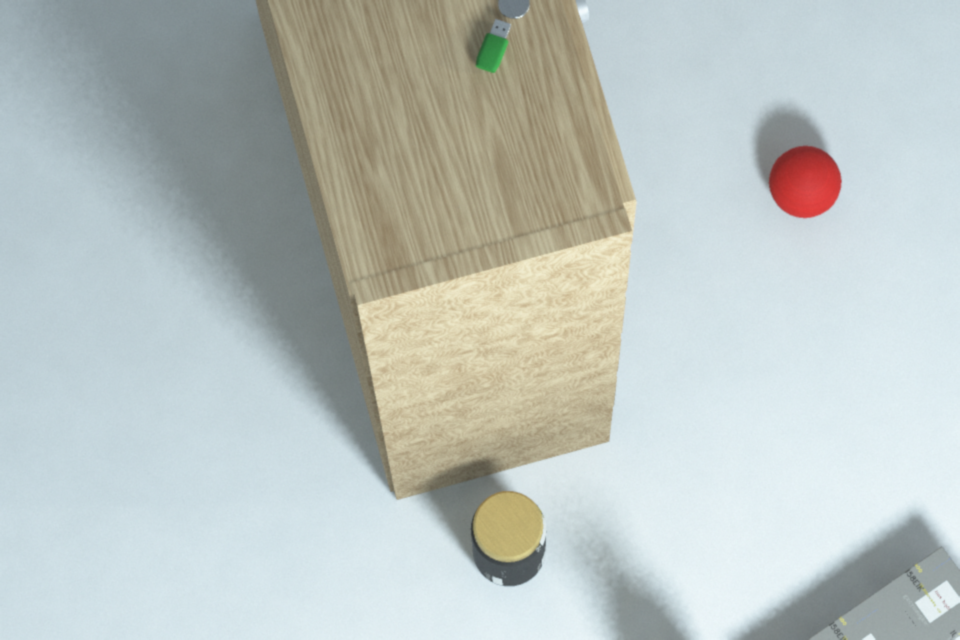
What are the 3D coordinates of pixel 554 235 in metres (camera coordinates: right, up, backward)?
(0.053, 0.060, -2.199)

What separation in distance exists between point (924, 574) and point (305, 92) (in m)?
0.814

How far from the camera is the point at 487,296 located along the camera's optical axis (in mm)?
2258

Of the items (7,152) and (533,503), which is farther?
(7,152)

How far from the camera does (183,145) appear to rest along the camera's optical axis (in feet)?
9.574

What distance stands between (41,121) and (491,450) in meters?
0.551

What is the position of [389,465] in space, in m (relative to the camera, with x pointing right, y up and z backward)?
(-0.078, -0.126, -2.693)

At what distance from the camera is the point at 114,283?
288.4 cm

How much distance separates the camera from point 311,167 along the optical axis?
232.6 centimetres

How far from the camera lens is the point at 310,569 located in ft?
9.221

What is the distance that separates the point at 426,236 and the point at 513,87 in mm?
127

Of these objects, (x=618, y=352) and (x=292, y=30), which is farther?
(x=618, y=352)

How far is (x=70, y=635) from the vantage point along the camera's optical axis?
2.798 metres

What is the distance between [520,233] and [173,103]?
807 mm

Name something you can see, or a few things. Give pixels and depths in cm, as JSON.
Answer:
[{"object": "ball", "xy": [805, 181], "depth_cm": 283.1}, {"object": "jar", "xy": [508, 538], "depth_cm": 269.0}]

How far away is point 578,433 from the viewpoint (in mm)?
2769

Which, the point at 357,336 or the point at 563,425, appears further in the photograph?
the point at 563,425

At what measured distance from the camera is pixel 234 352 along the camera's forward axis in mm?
2865
